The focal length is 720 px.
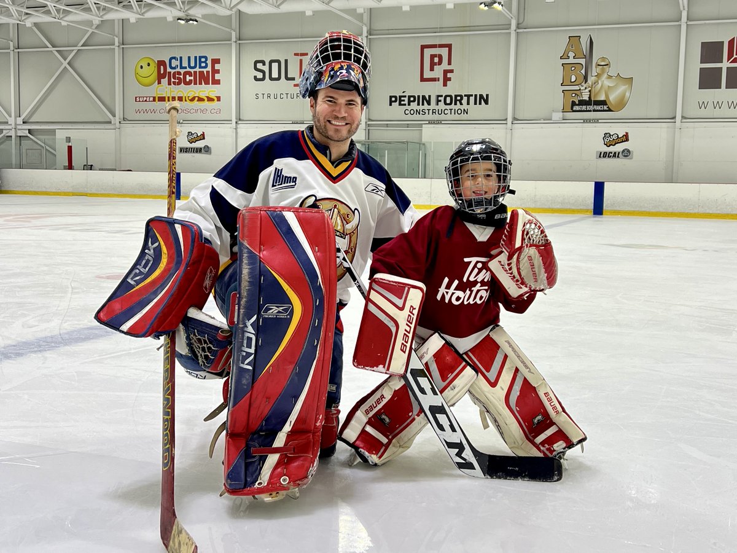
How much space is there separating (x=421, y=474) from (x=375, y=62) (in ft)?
48.7

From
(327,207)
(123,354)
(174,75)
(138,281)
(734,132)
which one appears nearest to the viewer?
(138,281)

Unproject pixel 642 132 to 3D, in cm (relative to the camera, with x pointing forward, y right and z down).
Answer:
(1401, 531, -279)

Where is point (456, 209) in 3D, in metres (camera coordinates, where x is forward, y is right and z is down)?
(1.76, 0.21, -0.16)

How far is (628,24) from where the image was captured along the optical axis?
45.5ft

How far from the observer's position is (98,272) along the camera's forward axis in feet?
14.8

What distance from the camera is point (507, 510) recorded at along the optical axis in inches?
55.8

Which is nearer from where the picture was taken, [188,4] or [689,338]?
[689,338]

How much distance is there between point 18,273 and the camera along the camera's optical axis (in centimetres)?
438

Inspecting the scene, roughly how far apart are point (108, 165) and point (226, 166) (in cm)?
1702

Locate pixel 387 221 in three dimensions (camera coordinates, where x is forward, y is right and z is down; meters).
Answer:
(1.91, 0.05, -0.15)

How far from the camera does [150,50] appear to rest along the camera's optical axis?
1712cm

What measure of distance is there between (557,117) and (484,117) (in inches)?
57.8

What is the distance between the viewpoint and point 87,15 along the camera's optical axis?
15062mm

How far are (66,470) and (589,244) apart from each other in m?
6.08

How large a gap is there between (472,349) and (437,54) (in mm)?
14260

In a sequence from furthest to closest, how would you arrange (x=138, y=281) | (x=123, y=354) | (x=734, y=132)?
(x=734, y=132) > (x=123, y=354) > (x=138, y=281)

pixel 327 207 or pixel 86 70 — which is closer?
pixel 327 207

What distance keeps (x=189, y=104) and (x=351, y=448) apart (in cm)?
1630

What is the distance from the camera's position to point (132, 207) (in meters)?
11.6

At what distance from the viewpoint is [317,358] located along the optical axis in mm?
1355

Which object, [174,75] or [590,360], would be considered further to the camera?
[174,75]

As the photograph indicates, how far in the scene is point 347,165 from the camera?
1.78 m
